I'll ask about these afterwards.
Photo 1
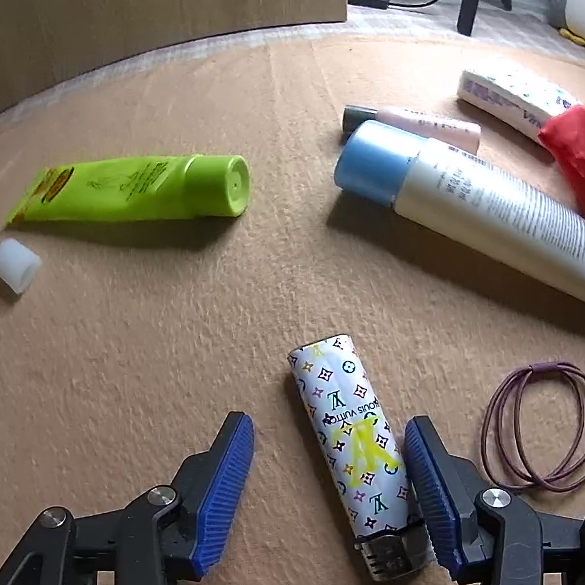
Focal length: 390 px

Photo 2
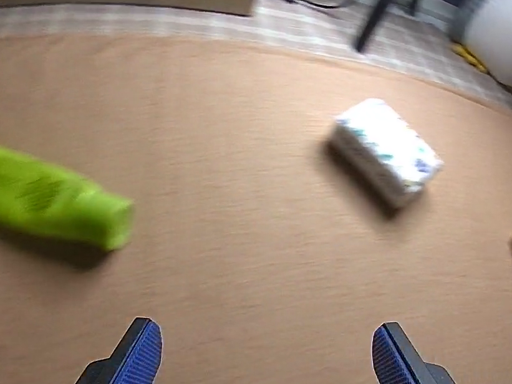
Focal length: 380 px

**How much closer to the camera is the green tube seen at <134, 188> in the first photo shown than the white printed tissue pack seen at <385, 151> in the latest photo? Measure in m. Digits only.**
0.094

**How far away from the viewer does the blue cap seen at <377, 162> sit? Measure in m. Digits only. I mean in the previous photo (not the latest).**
0.146

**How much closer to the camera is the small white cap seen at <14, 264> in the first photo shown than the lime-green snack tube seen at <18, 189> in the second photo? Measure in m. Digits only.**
0.034

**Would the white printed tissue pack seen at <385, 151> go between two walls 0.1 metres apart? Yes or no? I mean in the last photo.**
Yes.

